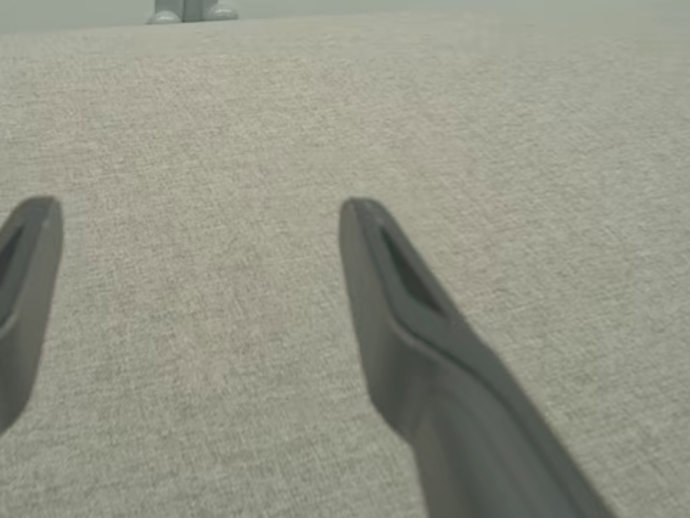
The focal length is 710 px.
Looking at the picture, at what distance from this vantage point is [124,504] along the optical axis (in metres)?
0.162

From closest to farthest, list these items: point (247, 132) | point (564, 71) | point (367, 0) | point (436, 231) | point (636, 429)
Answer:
point (636, 429) < point (436, 231) < point (247, 132) < point (564, 71) < point (367, 0)

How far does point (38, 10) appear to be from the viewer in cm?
60.7

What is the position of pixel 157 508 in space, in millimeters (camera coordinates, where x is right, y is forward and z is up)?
(-43, 164, -58)

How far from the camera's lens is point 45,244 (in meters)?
0.089

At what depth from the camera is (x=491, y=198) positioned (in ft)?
0.929

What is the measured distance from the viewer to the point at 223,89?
31.2 centimetres

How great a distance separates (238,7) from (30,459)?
0.648 metres

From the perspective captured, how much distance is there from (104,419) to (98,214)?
8.0 cm

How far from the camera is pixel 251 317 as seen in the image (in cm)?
21.1

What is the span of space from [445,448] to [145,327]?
13.8 cm

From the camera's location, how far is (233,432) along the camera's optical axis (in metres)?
0.183

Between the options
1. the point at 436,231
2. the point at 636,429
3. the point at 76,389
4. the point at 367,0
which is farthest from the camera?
the point at 367,0

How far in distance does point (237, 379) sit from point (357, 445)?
1.38 inches

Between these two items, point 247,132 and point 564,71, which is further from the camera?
point 564,71

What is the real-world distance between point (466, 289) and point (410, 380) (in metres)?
0.160

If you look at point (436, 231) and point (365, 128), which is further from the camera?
point (365, 128)

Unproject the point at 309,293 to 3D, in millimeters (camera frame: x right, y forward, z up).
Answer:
(-11, 224, -10)

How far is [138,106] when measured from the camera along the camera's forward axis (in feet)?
0.944

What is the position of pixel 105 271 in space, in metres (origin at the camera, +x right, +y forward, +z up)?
(-0.073, 0.210, -0.004)

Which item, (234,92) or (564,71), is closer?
(234,92)

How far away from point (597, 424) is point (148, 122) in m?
0.188

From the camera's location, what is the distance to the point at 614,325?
24.5 centimetres
